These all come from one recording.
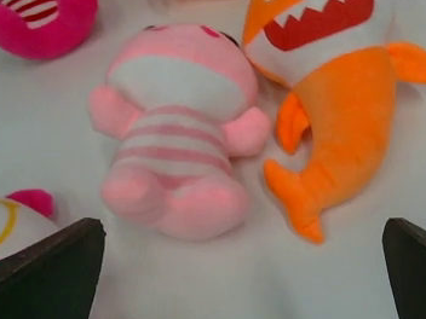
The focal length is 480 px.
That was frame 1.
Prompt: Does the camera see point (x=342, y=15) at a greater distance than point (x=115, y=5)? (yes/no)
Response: no

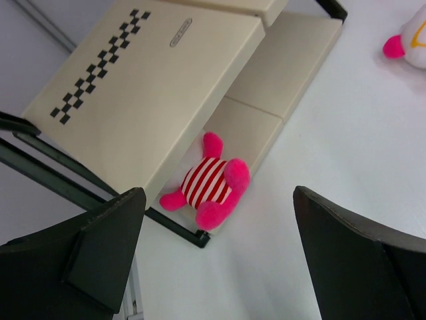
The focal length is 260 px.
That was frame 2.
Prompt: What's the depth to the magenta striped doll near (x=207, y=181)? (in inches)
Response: approx. 14.7 inches

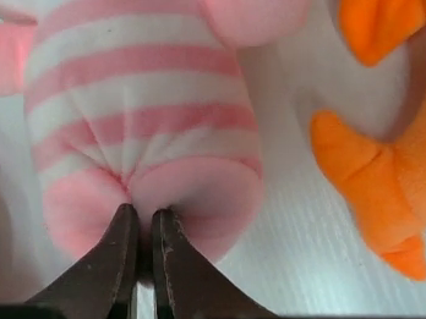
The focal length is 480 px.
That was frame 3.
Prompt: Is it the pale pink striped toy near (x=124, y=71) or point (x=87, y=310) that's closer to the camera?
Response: point (x=87, y=310)

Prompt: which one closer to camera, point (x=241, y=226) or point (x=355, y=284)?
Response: point (x=241, y=226)

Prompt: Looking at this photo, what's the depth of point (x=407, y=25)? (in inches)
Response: approx. 6.1 inches

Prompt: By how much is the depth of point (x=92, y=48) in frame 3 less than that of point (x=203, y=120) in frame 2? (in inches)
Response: 4.7 inches

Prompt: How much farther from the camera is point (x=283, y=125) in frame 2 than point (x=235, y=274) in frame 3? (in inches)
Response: 10.2 inches

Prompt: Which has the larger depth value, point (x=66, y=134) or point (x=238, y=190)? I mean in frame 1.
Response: point (x=66, y=134)

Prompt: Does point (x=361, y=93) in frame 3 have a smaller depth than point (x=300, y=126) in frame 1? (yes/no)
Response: yes

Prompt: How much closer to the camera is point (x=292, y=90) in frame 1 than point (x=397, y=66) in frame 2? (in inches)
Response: 3.6 inches

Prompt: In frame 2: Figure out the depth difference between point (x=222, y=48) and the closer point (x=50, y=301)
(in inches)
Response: approx. 7.9 inches

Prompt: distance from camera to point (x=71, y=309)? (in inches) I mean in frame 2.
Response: approx. 3.1 inches

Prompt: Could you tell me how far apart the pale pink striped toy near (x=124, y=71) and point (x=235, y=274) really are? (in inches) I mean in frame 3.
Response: approx. 4.1 inches

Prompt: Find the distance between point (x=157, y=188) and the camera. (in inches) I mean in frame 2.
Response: approx. 9.7 inches

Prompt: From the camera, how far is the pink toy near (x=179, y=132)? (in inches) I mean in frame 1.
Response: approx. 12.8 inches

